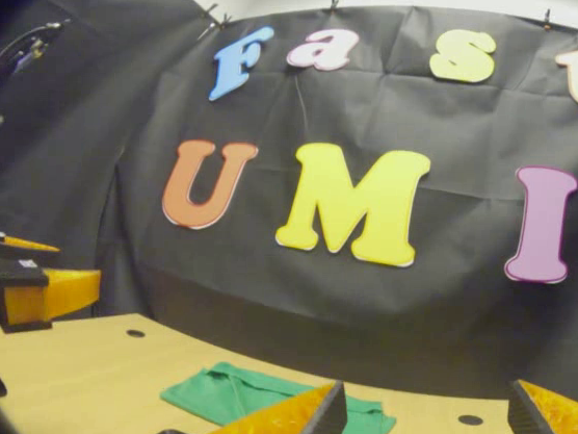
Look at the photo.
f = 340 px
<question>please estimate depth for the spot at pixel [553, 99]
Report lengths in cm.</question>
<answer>64.4 centimetres.</answer>
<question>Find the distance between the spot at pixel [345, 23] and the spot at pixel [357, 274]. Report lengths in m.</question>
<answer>0.998 metres or so.</answer>
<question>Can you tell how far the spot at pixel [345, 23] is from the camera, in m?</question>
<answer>Looks like 1.041 metres.</answer>
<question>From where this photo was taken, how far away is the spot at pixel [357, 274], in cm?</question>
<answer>74.2 centimetres.</answer>
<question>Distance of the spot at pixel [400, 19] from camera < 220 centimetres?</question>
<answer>Yes.</answer>
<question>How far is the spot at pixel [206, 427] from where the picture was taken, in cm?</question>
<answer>About 46.9 centimetres from the camera.</answer>
